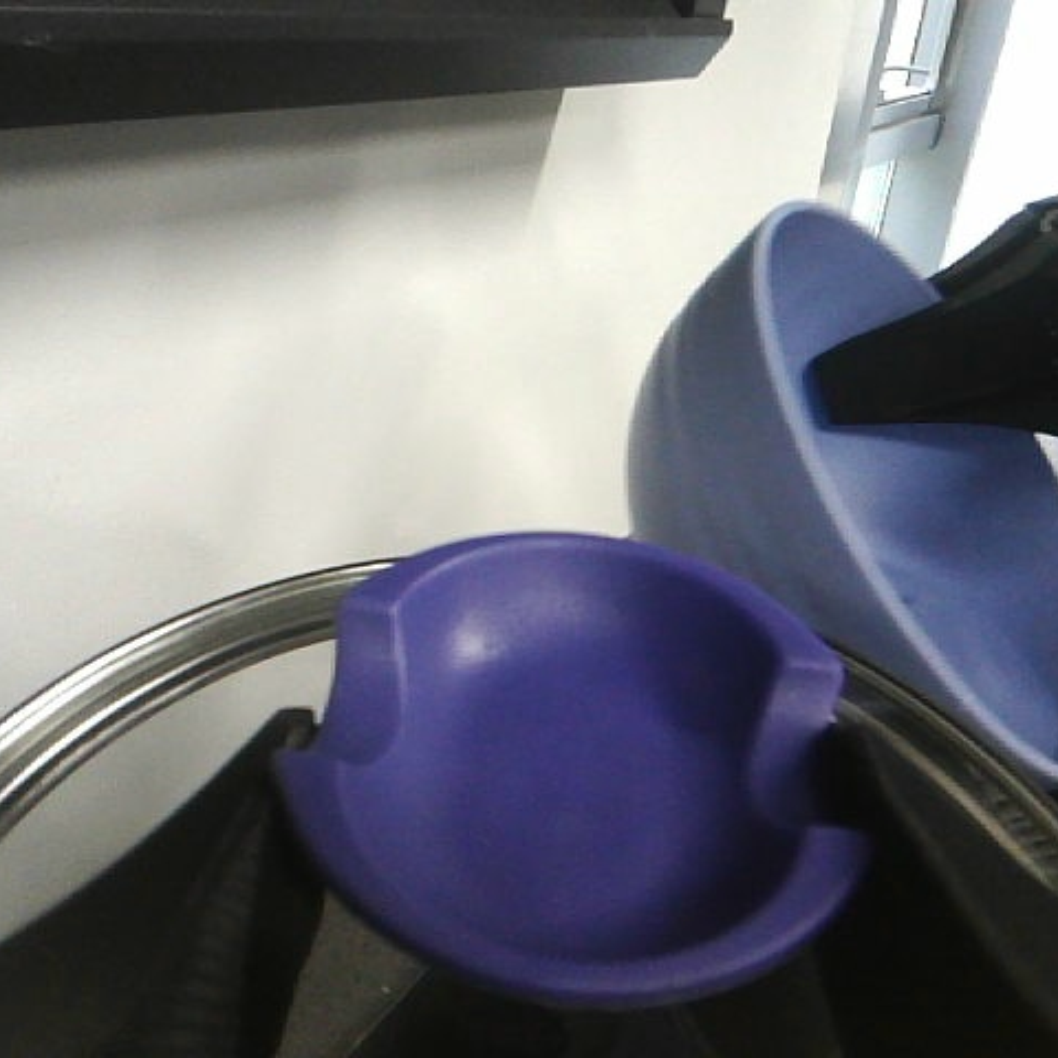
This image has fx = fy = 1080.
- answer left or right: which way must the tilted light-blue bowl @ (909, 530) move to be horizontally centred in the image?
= left
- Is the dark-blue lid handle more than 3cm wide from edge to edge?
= yes
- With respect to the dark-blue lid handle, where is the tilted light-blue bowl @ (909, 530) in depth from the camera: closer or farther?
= farther
